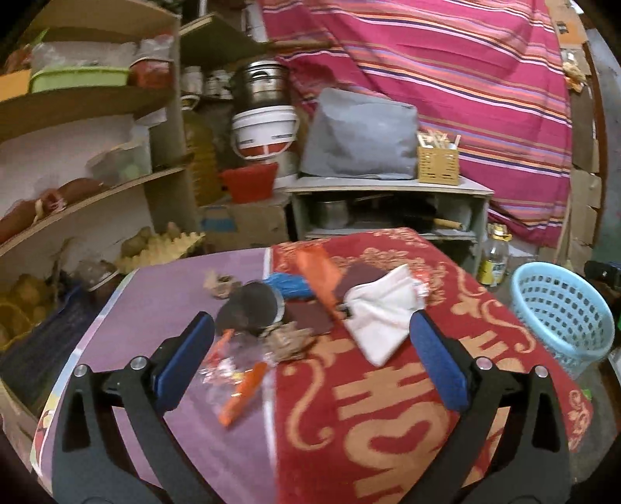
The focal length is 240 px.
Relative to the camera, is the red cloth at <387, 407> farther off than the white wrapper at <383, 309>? no
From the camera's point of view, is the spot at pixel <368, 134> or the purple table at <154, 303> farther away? the spot at pixel <368, 134>
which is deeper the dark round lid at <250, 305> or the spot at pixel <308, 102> the spot at pixel <308, 102>
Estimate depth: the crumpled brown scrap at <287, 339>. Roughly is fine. 24 centimetres
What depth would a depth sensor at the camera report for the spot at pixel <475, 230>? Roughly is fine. 78 centimetres
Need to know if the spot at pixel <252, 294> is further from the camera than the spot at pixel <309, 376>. yes
